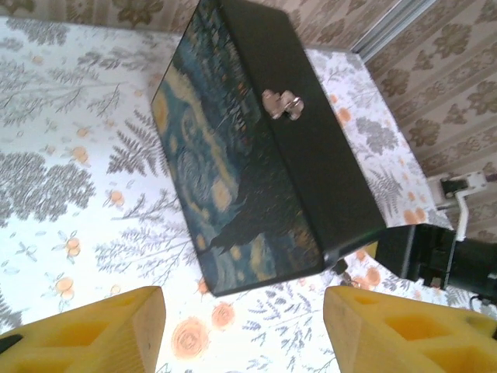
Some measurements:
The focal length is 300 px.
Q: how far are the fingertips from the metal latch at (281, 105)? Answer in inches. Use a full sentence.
The straight-line distance between the gripper tips and the metal latch at (281, 105) is 6.2 in.
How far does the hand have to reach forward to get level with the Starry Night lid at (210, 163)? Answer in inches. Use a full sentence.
To be level with the Starry Night lid at (210, 163), the gripper must still advance 7.5 in.
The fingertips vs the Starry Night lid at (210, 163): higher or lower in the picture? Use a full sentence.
The fingertips are lower in the picture.
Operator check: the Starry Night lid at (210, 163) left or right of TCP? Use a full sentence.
In the photo, the Starry Night lid at (210, 163) is found to the left of the gripper.
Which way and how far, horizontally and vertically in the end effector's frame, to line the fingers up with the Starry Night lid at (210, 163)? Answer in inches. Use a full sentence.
It's 1.6 in to the left and 1.2 in down in the gripper's frame.
